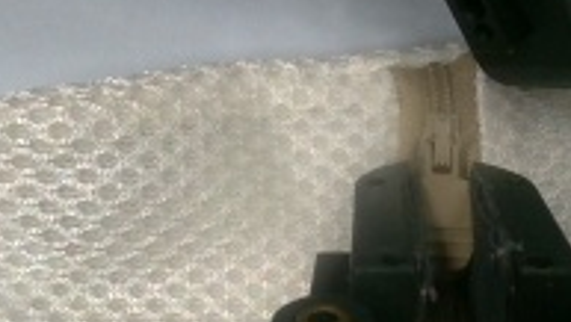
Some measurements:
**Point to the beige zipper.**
<439, 134>

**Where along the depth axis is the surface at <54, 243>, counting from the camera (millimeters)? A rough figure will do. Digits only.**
121

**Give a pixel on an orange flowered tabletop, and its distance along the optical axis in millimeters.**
Not in the image

